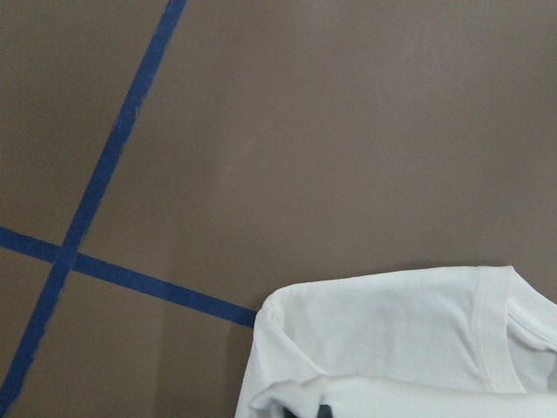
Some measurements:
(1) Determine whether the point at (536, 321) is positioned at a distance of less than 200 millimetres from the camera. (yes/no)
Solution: no
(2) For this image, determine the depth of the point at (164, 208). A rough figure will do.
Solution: I'd say 234 millimetres.
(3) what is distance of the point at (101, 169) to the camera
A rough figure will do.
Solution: The camera is 228 millimetres from the point at (101, 169).
